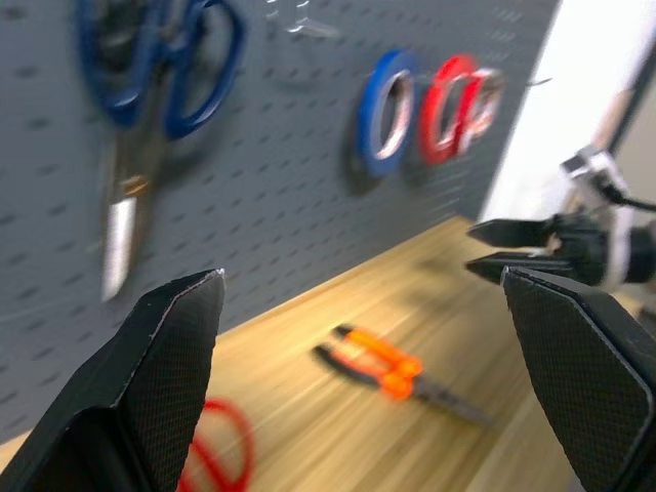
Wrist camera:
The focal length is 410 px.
The pliers @ (385, 371) have a depth from the camera of 0.37 m.
The photo places the point at (473, 372) at a depth of 0.39 m.
A string stretched from the pliers @ (385, 371) to the point at (414, 190) would measure 0.26 m.
Along the camera's viewing axis, the point at (308, 121) is 0.33 m out.
Going straight from the point at (189, 361) to the point at (457, 126) covers 0.46 m.
